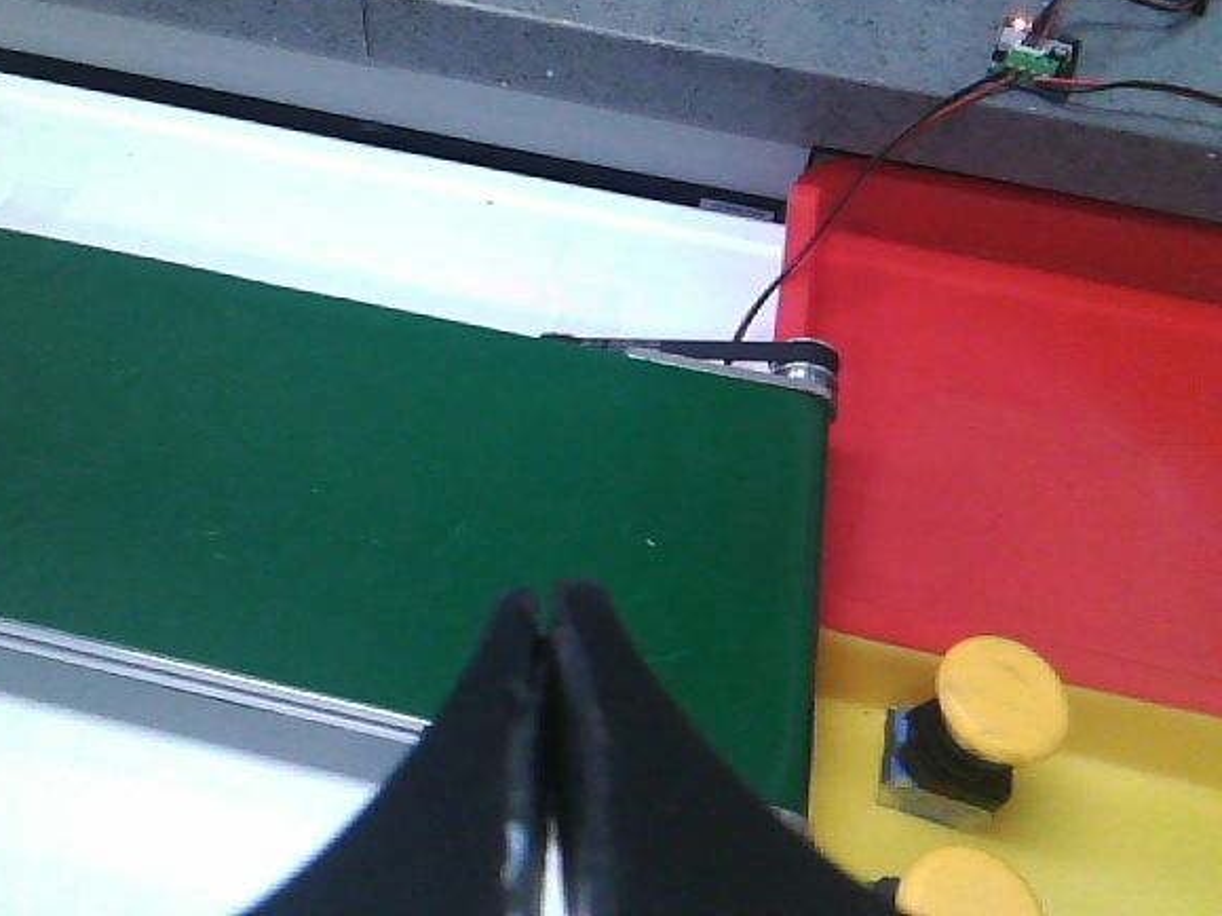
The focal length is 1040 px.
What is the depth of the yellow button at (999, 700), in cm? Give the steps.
Actual size ≈ 3.7 cm
Endpoints: (940, 700), (1066, 700)
Size in the image = 1066 - 940 = 126 px
Distance = focal length × actual size / size in the image = 1040 × 3.7 / 126 = 30.5 cm
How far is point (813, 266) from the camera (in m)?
0.476
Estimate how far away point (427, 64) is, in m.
0.500
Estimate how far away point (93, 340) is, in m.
0.376
